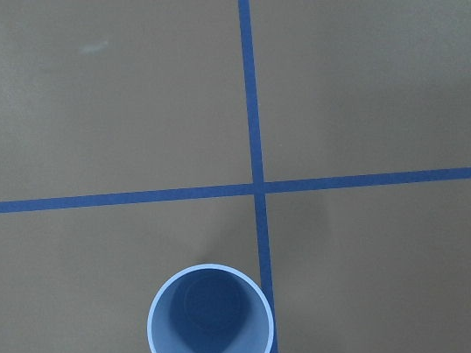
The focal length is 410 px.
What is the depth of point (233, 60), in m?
0.373
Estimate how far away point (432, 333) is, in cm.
35.4
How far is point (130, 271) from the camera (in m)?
0.365
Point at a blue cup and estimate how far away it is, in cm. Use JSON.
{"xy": [209, 326], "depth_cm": 35.7}
